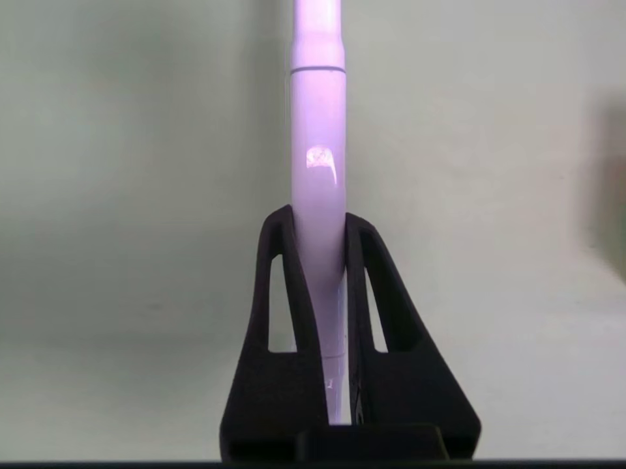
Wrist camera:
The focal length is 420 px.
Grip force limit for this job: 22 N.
Find the distance between the surface at (x=124, y=394) and the white marker at (x=317, y=129). Answer in a sentence.

A string stretched from the surface at (x=124, y=394) to the white marker at (x=317, y=129) would measure 137mm.

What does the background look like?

It is a plain, blurry, pale grey surface.

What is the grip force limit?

22 N

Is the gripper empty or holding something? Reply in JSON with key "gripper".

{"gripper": "holding something"}

the white marker at (x=317, y=129) or the surface at (x=307, y=374) nearer to camera
Answer in a sentence.

Looking at the white marker at (x=317, y=129) and the surface at (x=307, y=374), the camera sits closer to the surface at (x=307, y=374).

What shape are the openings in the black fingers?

They are long and narrow, roughly triangular.

Report the depth value at the surface at (x=124, y=394). Answer in a sentence.

The distance from the camera to the surface at (x=124, y=394) is 174mm.

